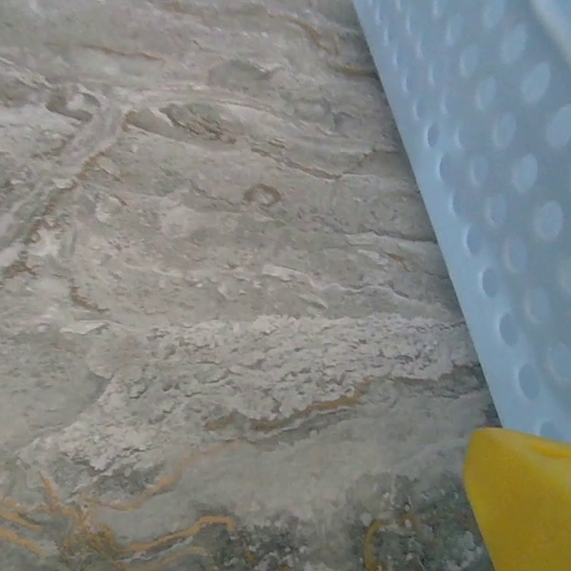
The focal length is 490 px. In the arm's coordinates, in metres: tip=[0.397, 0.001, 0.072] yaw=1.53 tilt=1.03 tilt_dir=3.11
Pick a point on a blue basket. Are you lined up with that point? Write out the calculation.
Blue basket: at (519, 160)
Where the gripper would land if lowered vertically: (229, 502)
Gap right in the image ~ 0.075 m
Gap up in the image ~ 0.068 m
Image right, in the arm's axes = (cos(yaw), sin(yaw)) = (cos(1.53), sin(1.53)) = (0.041, 0.999)
Image up, in the arm's axes = (-sin(yaw), cos(yaw)) = (-0.999, 0.041)
Move = gap right * image right + gap up * image up = 0.075 * (0.041, 0.999) + 0.068 * (-0.999, 0.041) = (-0.065, 0.078) m
Goal = tip + move = (0.397, 0.001) + (-0.065, 0.078) = (0.332, 0.079) m
Length of the move = sqrt((-0.065)**2 + 0.078**2) = 0.102 m
Lined up (within 0.02 m)? 0.102 >= 0.02, so no
